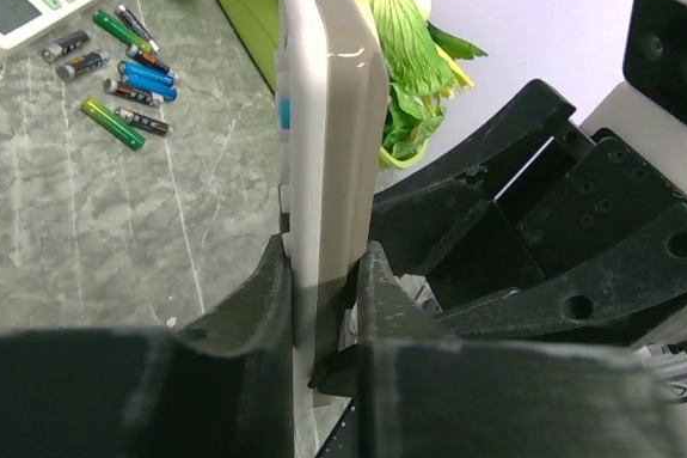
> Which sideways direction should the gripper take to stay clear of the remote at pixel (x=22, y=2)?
right
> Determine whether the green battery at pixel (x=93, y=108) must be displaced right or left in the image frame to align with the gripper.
right
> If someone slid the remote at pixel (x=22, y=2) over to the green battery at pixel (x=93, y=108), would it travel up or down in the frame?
down
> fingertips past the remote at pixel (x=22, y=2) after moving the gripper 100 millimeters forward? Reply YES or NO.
NO
